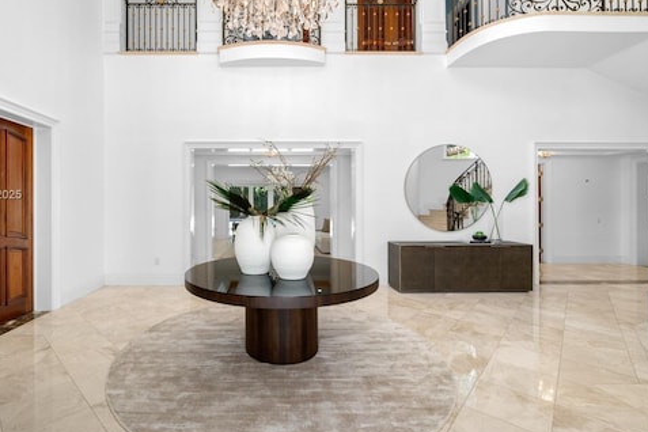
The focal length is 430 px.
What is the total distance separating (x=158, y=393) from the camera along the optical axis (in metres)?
2.73

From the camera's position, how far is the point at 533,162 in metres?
6.72

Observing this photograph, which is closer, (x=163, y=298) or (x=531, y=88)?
(x=163, y=298)

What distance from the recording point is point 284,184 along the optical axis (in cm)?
329

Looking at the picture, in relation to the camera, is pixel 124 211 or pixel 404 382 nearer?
pixel 404 382

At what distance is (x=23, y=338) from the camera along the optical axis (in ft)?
12.2

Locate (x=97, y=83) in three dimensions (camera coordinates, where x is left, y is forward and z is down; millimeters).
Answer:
(3240, 5742, -1890)

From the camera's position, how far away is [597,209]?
367 inches

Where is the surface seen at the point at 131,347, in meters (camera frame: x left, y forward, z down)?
(1.65, 3.57, 1.12)

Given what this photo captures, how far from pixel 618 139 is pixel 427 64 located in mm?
3057

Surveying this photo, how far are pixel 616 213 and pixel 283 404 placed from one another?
9190 mm

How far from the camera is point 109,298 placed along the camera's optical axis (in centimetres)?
530

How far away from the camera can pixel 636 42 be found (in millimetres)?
5640

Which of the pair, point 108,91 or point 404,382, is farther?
point 108,91

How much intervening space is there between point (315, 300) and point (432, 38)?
5234 millimetres

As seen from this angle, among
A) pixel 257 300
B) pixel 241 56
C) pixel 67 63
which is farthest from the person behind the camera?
pixel 241 56

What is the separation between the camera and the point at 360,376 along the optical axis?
3.12 meters

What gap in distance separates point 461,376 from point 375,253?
3.40m

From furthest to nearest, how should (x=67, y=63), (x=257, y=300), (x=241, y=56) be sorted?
(x=241, y=56)
(x=67, y=63)
(x=257, y=300)

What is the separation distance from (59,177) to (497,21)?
18.7 ft

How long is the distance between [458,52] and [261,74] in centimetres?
283

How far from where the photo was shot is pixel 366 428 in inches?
96.1

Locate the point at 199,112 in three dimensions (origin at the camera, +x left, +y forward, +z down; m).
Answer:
(1.88, 6.18, -1.56)
